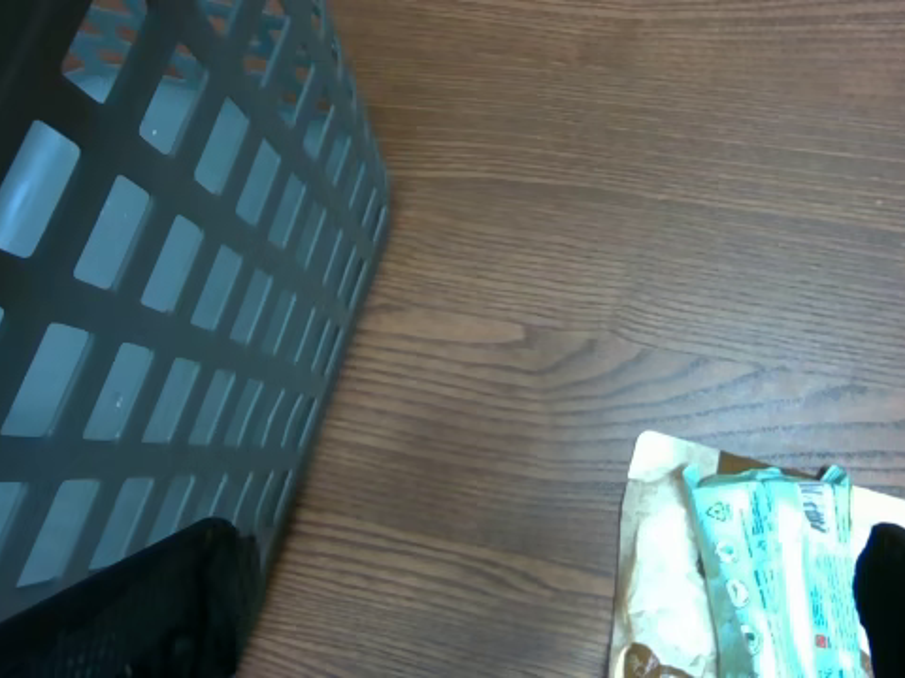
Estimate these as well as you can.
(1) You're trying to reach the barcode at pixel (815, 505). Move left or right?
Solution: Right.
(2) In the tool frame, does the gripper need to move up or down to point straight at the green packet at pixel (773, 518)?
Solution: The gripper should go down.
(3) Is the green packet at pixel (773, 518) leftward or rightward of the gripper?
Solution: The green packet at pixel (773, 518)? right.
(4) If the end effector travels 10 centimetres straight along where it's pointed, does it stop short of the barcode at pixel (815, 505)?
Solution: yes
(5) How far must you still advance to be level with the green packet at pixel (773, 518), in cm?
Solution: Around 14.8 centimetres to go.
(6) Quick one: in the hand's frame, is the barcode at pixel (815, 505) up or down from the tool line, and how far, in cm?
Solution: You'd move 12.5 centimetres down.
